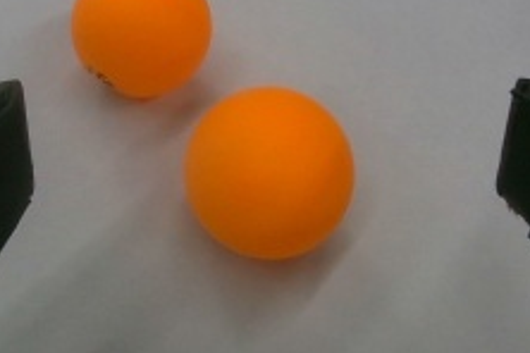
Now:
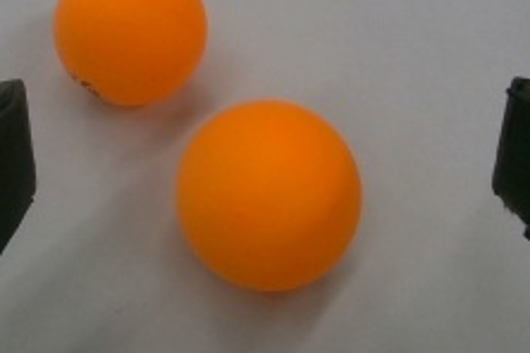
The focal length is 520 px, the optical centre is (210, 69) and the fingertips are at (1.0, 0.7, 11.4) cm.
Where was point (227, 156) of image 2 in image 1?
[232, 132]
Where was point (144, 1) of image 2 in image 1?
out of view
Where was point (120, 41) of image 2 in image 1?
[134, 36]
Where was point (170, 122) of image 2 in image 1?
[179, 113]
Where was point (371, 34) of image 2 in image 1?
[366, 34]
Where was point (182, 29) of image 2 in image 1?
[190, 27]
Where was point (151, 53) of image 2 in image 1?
[162, 46]
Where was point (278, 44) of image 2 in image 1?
[278, 42]
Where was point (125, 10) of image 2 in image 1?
[138, 8]
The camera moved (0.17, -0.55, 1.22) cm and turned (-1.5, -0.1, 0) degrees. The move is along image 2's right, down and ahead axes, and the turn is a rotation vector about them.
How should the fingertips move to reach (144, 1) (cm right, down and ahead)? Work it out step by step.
Same point in image 1: out of view, so can't triangulate
Estimated depth ~ 12.5 cm
Right of the camera = (x - centre x) * depth / focal length = (144 - 210) * 12.5 / 520 = -1.6 cm
Down from the camera = (y - centre y) * depth / focal length = (1 - 69) * 12.5 / 520 = -1.6 cm
Offset = (right, down, depth) - fingertips = (-1.6, -1.6, 12.5) - (1.0, 0.7, 11.4) = (-2.6, -2.3, 1.1) cm
Would the fingertips close on that exact spot? no
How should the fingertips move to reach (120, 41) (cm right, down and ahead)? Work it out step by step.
Same point in image 1: (134, 36)
Lens distortion: small
Corrected for the turn = (134, 36) rotated by (1.5, 0.1, 0) degrees = (135, 22)
Disparity in y = 22 - 41 = -19 px
Pixels from centre = 22 - 69 = -47 px
Depth = (focal length * move down - pixels from centre * move ahead) / disparity = (520 * (-0.55) - (-47) * 1.22) / (-19) = (-286 - (-57.34)) / (-19) = -228.66 / (-19) = 12.0 cm
Right of the camera = (x - centre x) * depth / focal length = (120 - 210) * 12.0 / 520 = -2.1 cm
Down from the camera = (y - centre y) * depth / focal length = (41 - 69) * 12.0 / 520 = -0.6 cm
Offset = (right, down, depth) - fingertips = (-2.1, -0.6, 12.0) - (1.0, 0.7, 11.4) = (-3.1, -1.3, 0.6) cm
Would the fingertips close on that exact spot? maybe
